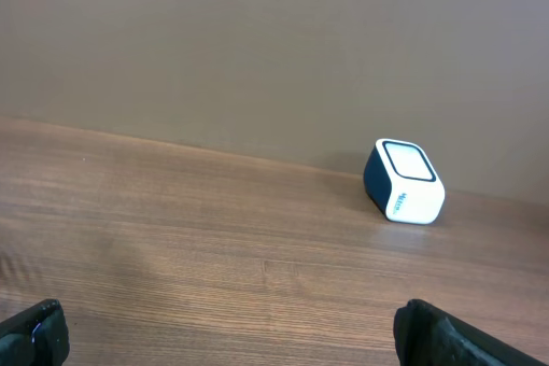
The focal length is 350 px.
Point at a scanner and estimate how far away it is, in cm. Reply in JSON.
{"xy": [404, 180], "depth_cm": 50.3}
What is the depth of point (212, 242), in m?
0.40
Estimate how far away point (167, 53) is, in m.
0.54
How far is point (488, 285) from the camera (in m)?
0.43
